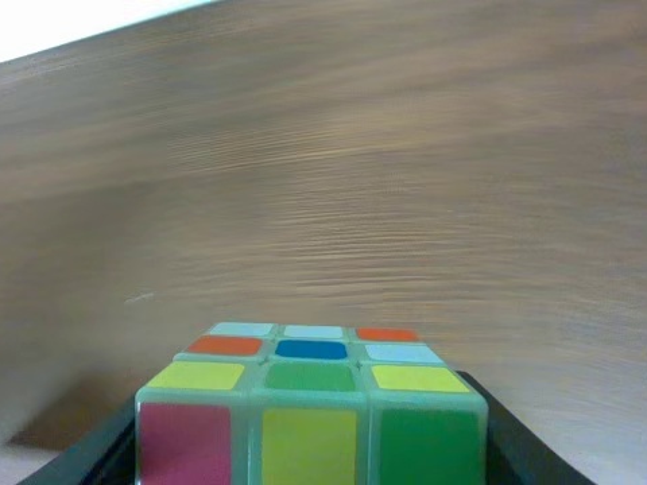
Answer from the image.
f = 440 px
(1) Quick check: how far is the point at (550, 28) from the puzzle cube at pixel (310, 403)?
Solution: 12.1in.
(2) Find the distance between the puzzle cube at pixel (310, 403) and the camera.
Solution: 2.7in.
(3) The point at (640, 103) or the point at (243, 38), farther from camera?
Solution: The point at (243, 38).
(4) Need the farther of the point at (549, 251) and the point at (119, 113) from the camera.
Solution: The point at (119, 113).
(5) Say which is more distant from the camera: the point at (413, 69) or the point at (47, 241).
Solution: The point at (47, 241).
